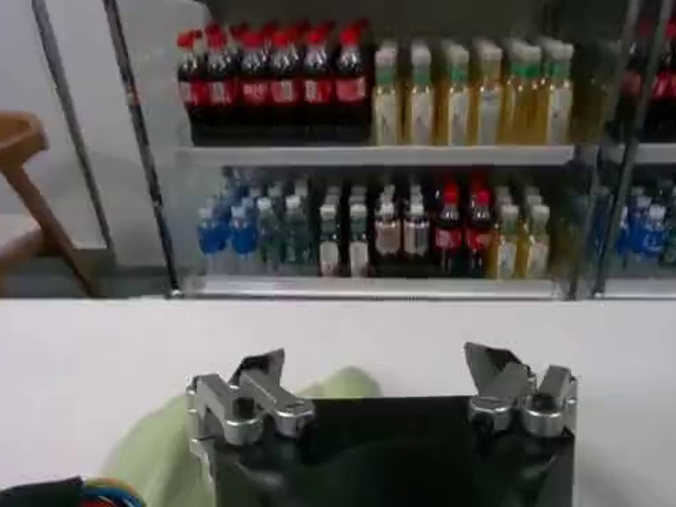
sensor-to-spot at pixel 230,265 distance:
120.4 centimetres
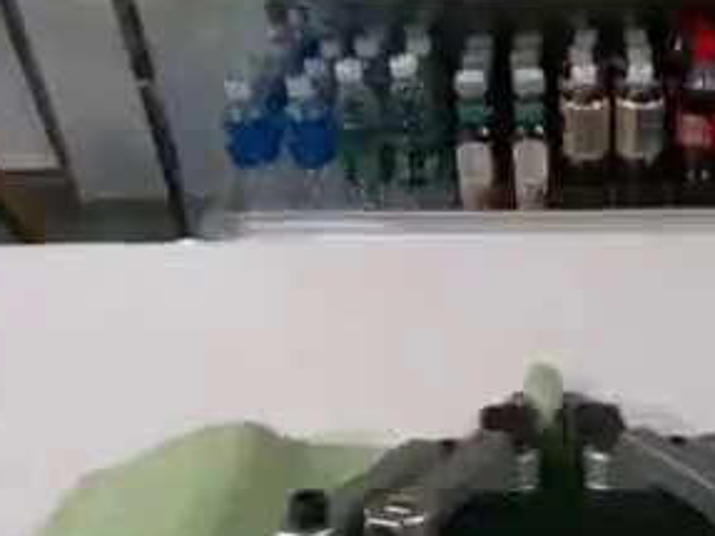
sensor-to-spot at pixel 340,86 distance:
105.8 centimetres
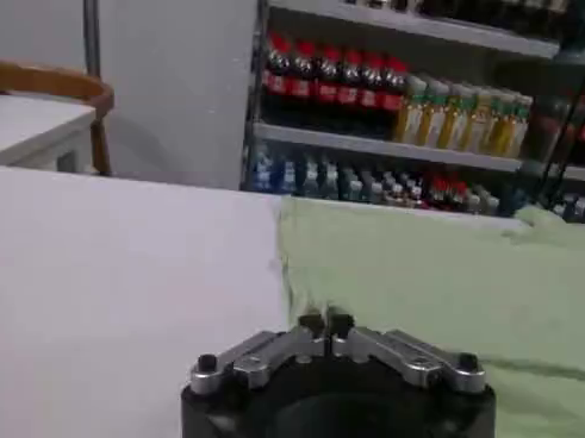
sensor-to-spot at pixel 53,49 distance:
157.3 centimetres
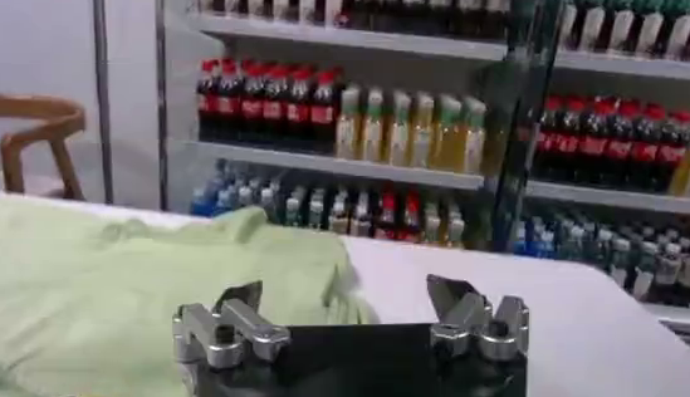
sensor-to-spot at pixel 327,220 distance:
129.9 centimetres
